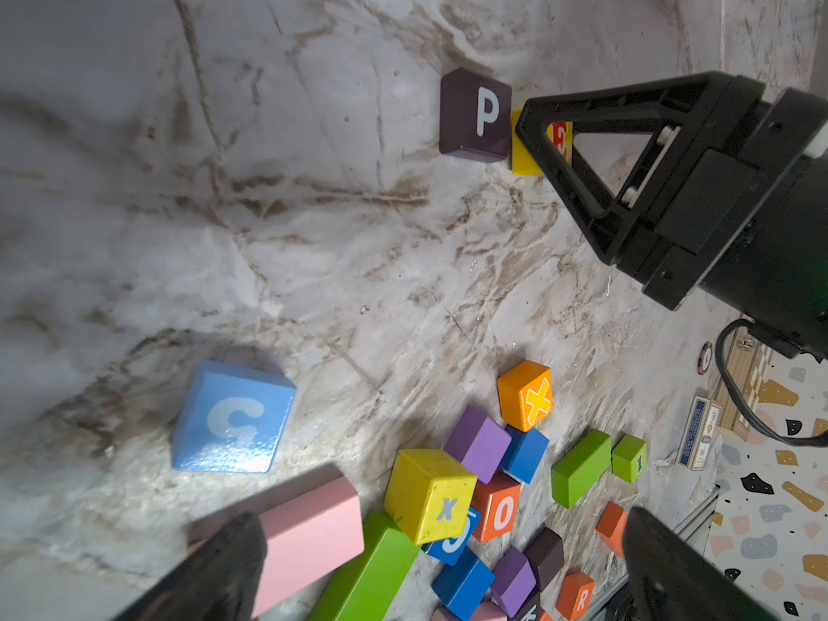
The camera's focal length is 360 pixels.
> Which side of the fingers is the block near <238, 405> on, and how far over, in cm? No need to be exact.
7 cm to the left
> In the gripper frame, how far must I translate up or down so I'm aligned with the block near <238, 405>, in cm? No need to be exact.
1 cm up
> What's the remaining forward stroke to the block near <238, 405>, in cm? No need to be exact.
roughly 3 cm
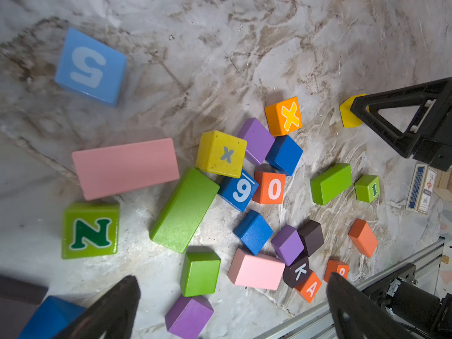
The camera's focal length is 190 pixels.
> Which side of the fingers is the block near <89, 74> on, and how far over, in cm? No need to be exact.
8 cm to the left
> In the gripper frame, how far must I translate up or down so I'm aligned with the block near <89, 74>, in cm? No need to be exact.
9 cm up
> What's the remaining forward stroke to the block near <89, 74>, in cm? No need to be exact.
roughly 6 cm
